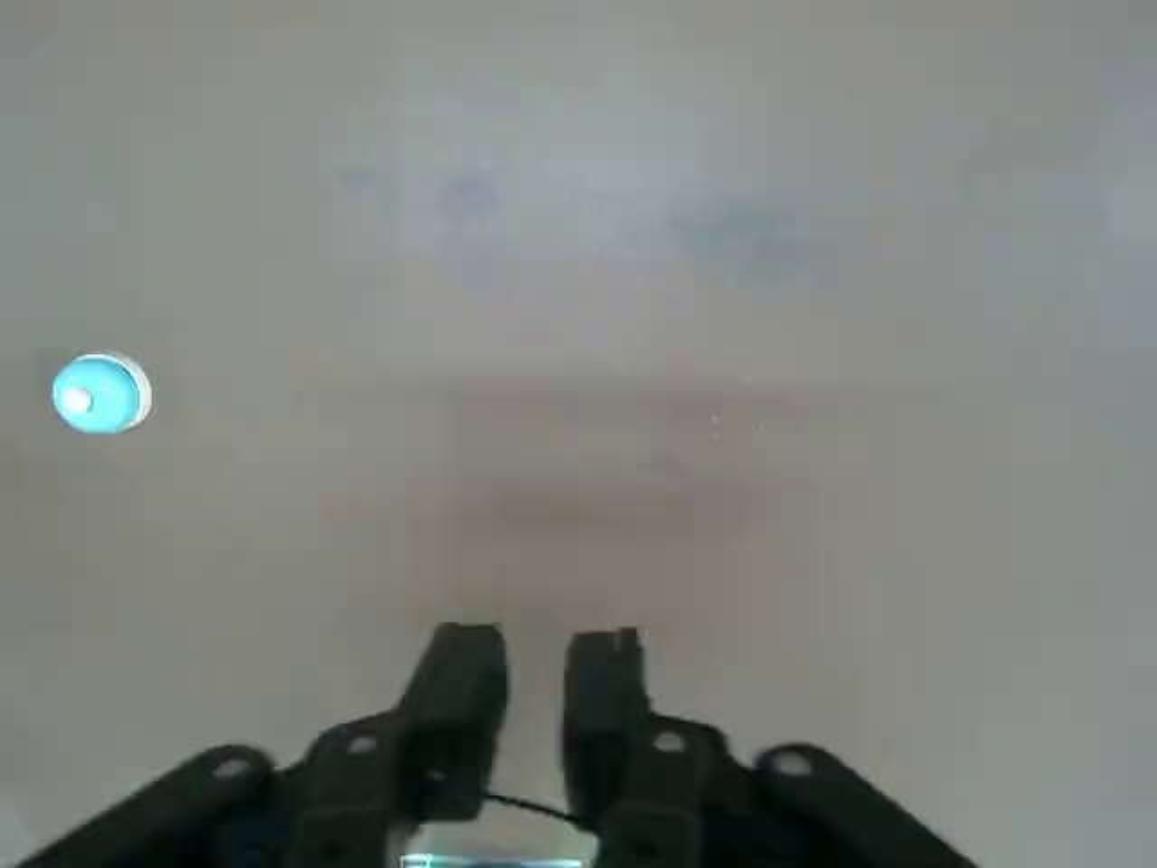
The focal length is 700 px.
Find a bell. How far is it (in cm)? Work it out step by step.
Pixel: (102, 396)
Opposite edges: (102, 353), (102, 433)
Size in the image = 433 - 353 = 80 px
Actual size ≈ 6.1 cm
Depth = focal length × actual size / size in the image = 700 × 6.1 / 80 = 53.4 cm
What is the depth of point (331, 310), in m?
0.547
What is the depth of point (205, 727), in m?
0.636
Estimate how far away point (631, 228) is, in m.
0.537
